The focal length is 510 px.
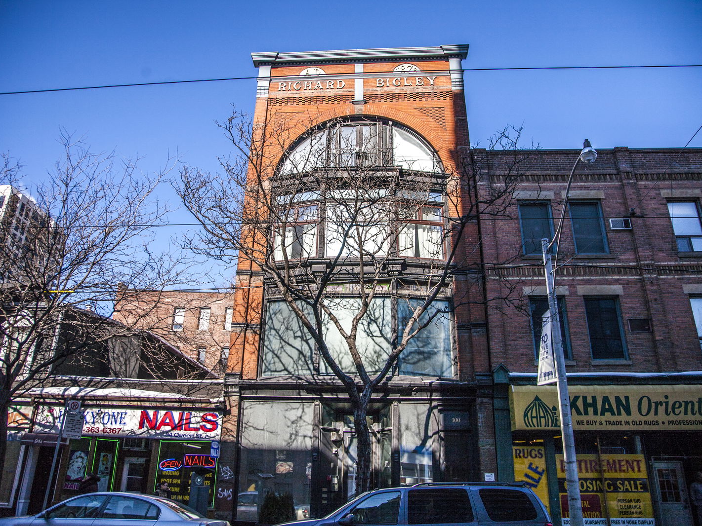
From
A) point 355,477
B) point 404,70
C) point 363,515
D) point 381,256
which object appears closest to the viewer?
point 363,515

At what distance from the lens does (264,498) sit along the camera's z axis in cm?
1421

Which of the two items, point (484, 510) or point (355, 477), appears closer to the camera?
point (484, 510)

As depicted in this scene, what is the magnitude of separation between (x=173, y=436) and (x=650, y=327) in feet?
48.6

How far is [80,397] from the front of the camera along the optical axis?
1580 centimetres

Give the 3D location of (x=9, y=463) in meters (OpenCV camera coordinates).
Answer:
(-10.46, 6.13, 15.43)

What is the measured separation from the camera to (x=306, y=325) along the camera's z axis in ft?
40.7

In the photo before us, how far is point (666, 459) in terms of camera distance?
1454 centimetres

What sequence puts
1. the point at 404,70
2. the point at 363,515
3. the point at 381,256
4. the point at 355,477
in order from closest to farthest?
the point at 363,515 → the point at 355,477 → the point at 381,256 → the point at 404,70

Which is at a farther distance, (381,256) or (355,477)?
(381,256)

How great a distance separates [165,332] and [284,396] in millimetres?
4600

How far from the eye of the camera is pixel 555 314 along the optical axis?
39.5ft

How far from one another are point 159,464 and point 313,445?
474 centimetres

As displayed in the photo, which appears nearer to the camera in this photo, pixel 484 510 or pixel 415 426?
pixel 484 510

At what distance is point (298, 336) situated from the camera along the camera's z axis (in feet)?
53.3

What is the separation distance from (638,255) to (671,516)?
753 centimetres

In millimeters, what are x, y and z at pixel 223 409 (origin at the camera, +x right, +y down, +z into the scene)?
(-3837, 4406, 15252)

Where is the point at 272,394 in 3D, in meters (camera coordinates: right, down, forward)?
(-2.37, 3.99, 15.31)

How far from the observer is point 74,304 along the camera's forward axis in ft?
45.3

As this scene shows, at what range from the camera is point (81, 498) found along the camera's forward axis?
30.9 feet

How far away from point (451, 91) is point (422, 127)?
2.09 meters

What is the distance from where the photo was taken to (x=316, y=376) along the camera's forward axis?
1546 cm

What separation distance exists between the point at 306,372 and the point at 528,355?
674 centimetres
